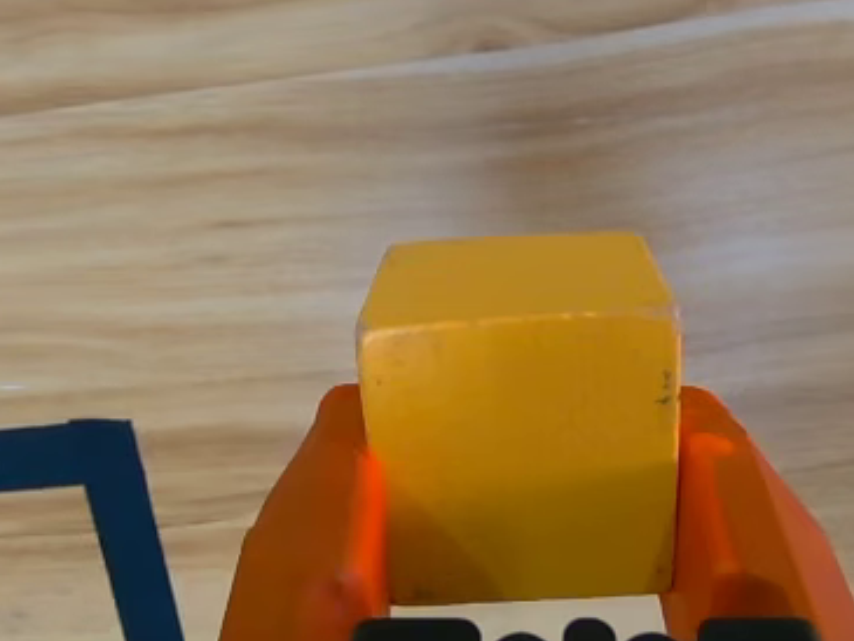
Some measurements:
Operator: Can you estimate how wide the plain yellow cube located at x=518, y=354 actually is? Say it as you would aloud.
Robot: Four centimetres
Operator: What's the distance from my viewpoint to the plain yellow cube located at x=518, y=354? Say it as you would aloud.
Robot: Twelve centimetres
